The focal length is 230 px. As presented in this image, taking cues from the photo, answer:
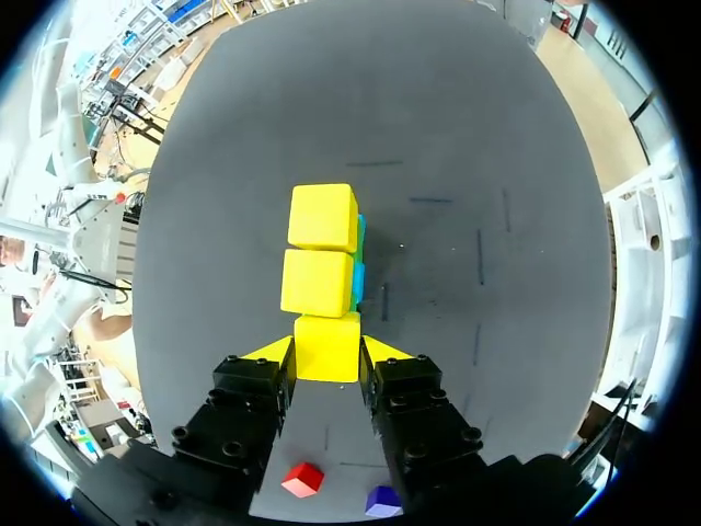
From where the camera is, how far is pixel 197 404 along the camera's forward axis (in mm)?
216

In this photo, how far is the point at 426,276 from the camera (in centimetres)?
17.7

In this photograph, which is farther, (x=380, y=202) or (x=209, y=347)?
(x=209, y=347)

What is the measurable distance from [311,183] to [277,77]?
0.194 metres

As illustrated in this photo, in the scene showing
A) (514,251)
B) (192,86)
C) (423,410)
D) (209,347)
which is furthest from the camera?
(192,86)

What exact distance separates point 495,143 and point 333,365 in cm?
24.1

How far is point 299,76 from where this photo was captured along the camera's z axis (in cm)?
23.6

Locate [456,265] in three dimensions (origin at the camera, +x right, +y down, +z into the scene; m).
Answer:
(0.098, 0.008, 0.172)

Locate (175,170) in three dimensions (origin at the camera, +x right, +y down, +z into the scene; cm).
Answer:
(-23.9, -12.7, 26.8)

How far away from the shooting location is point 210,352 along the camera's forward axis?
217 millimetres

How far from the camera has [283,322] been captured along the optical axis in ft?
0.657

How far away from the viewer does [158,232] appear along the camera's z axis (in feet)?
0.856

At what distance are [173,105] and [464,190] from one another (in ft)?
7.984

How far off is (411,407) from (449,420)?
1.4 cm

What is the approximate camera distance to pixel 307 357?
0.095 metres

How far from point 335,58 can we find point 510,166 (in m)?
0.254

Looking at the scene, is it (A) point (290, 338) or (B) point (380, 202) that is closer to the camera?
(A) point (290, 338)

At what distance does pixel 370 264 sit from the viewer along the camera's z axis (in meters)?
0.189

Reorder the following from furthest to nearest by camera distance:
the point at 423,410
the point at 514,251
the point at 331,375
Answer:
the point at 514,251 → the point at 331,375 → the point at 423,410

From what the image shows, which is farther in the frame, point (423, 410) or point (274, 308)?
point (274, 308)

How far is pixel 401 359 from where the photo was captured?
3.07 inches

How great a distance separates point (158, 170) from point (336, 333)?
0.395 m

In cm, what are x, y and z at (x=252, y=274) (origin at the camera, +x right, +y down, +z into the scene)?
(-8.0, 1.8, 21.3)
